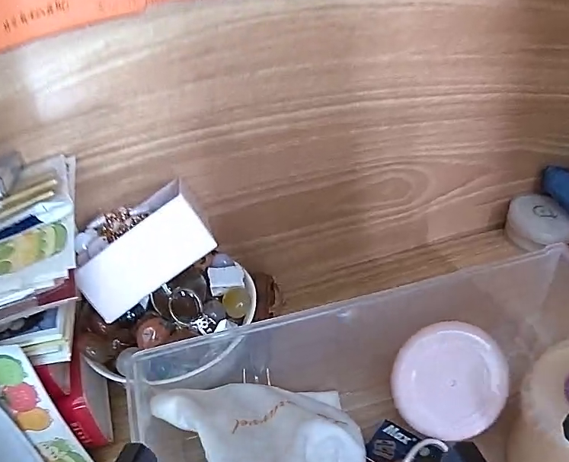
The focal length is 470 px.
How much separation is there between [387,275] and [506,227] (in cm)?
12.7

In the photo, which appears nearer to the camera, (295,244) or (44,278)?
(44,278)

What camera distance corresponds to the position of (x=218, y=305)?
0.259m

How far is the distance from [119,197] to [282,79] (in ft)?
0.401

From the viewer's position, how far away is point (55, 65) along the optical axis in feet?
0.747

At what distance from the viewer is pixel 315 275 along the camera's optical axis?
0.360m

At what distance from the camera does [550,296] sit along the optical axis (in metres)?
0.267

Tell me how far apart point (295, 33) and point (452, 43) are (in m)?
0.115

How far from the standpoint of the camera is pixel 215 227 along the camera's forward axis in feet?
1.029

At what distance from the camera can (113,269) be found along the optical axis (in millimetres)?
223

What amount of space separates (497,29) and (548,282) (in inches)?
7.37

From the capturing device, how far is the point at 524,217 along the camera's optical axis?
36.7 centimetres

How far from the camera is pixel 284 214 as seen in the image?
32.7cm

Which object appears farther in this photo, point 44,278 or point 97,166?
point 97,166

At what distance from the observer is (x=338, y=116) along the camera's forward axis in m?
0.304

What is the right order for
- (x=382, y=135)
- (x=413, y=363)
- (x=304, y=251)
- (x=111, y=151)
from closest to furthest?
1. (x=413, y=363)
2. (x=111, y=151)
3. (x=382, y=135)
4. (x=304, y=251)

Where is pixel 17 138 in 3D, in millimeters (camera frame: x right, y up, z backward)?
(-153, 61, -239)

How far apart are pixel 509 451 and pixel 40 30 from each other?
33.6 centimetres

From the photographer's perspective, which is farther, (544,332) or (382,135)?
(382,135)

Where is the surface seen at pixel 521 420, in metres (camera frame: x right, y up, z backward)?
(0.112, -0.084, -0.185)

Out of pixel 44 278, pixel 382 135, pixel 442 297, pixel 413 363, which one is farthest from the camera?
pixel 382 135

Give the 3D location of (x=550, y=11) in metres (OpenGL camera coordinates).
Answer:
(0.203, 0.187, -0.301)

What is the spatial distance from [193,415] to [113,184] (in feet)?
0.511
